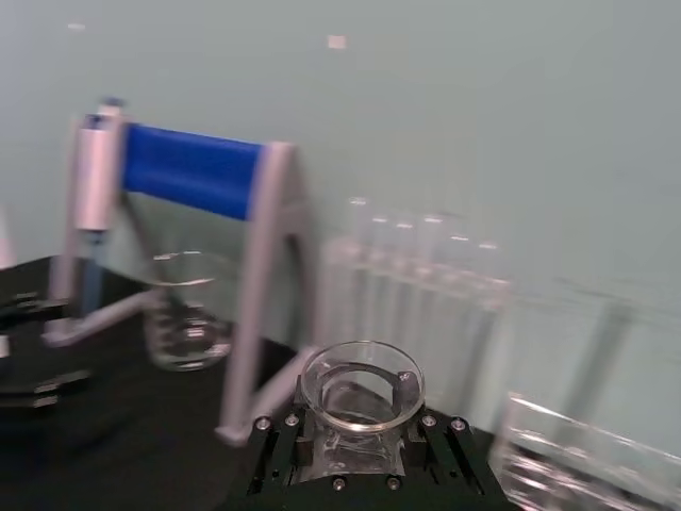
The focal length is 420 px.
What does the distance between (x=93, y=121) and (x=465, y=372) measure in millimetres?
456

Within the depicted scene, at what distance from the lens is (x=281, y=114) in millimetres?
447

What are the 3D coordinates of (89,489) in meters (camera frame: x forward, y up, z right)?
(0.340, -0.192, -0.203)

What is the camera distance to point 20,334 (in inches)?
20.55

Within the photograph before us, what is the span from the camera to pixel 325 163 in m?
0.438

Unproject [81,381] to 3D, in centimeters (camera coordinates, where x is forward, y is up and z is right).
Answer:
(31.7, -9.6, -19.6)

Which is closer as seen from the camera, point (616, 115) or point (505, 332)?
point (616, 115)

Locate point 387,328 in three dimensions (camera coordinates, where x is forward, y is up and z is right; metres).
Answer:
(0.455, -0.079, 0.054)

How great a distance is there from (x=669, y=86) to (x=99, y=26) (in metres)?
0.636

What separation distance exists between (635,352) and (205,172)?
1.322ft

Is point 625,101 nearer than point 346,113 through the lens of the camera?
Yes

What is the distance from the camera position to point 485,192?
0.361 m

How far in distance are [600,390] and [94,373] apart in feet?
1.693

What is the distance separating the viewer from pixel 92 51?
577mm

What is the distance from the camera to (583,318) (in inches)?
13.86

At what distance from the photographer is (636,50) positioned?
281 mm

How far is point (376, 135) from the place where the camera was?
1.309 feet

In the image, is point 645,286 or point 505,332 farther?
point 505,332

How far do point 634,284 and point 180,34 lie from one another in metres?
0.528

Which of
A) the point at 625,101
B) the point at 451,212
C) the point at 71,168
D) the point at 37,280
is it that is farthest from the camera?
the point at 37,280

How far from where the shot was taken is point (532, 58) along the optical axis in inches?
12.31

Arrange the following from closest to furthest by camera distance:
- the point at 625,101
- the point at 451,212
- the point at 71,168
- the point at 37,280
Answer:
the point at 625,101 → the point at 451,212 → the point at 71,168 → the point at 37,280

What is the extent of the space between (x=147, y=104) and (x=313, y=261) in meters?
0.329
